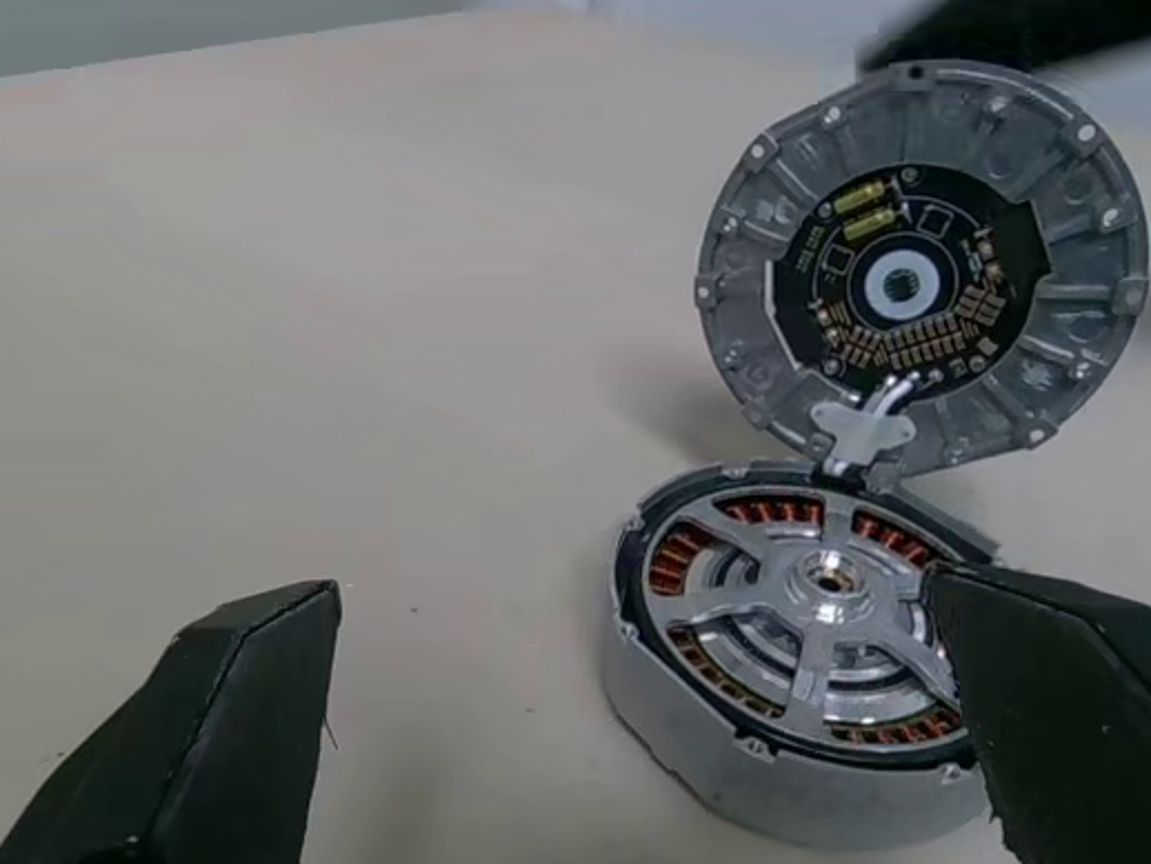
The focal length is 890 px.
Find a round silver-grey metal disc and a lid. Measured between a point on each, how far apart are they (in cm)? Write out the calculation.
Round silver-grey metal disc: pixel (989, 123), depth ≈ 17.2 cm
Lid: pixel (921, 278), depth ≈ 19.2 cm
Offset across the image ≈ 2.6 cm
Depth offset = 19.2 - 17.2 = 2.0 cm
Total distance = √(offset across the image² + depth offset²) = √(2.6² + 2.0²) = 3.3 cm
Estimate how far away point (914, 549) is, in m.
0.182
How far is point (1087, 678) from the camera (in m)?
0.074
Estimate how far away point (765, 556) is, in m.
0.176
